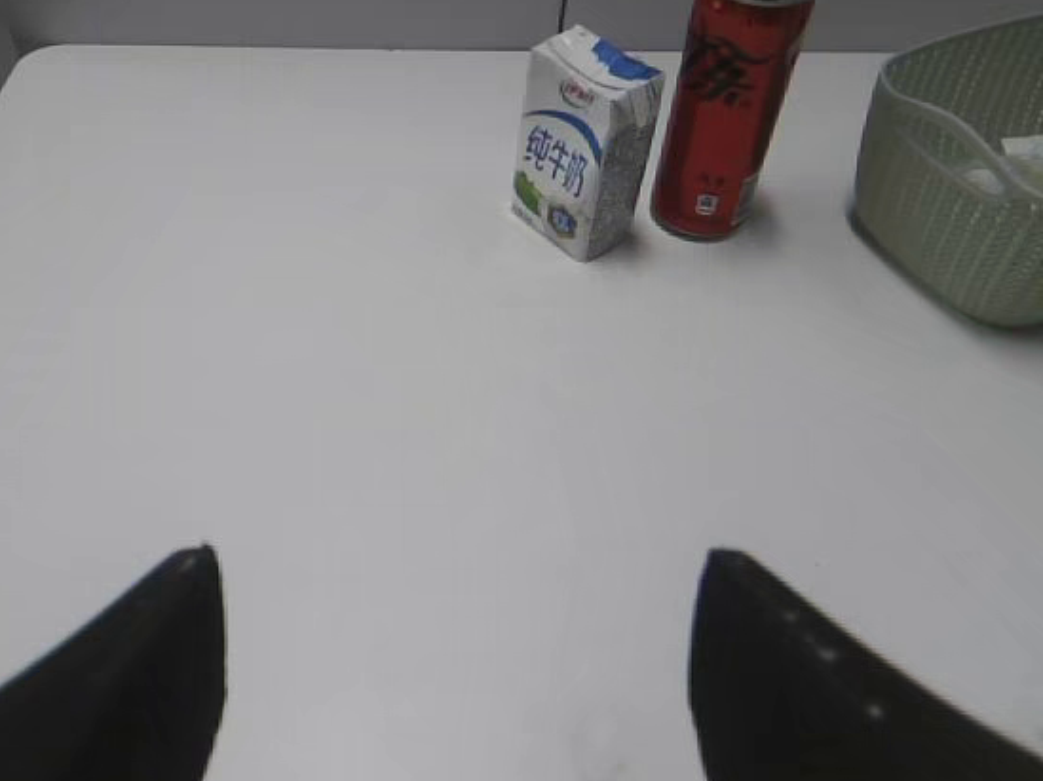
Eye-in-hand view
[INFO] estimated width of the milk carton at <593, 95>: 66 mm.
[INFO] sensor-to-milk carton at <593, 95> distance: 442 mm.
